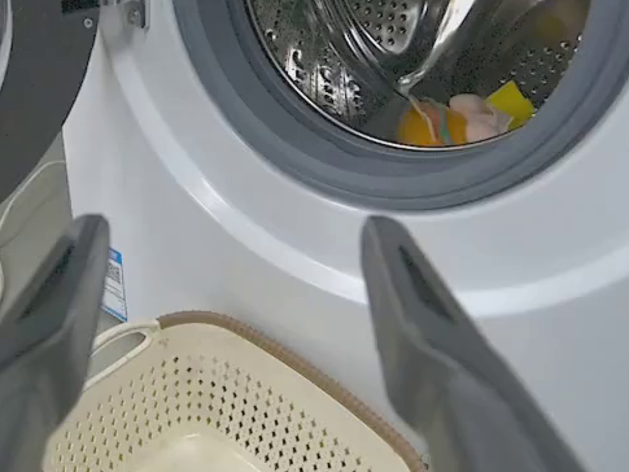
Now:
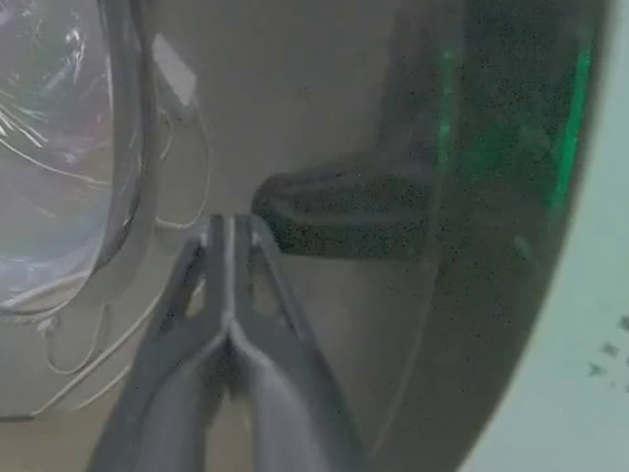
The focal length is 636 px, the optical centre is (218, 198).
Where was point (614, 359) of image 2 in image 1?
out of view
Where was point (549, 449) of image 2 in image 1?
out of view
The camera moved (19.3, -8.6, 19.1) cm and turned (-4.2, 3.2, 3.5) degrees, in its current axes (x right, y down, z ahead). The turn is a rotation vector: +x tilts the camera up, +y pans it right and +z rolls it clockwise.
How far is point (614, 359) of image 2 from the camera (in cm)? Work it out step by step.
Match in image 1: out of view, so can't triangulate
Depth by eye ≈ 11.5 cm
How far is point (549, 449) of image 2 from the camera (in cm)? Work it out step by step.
Match in image 1: out of view, so can't triangulate
Depth by eye ≈ 13.6 cm
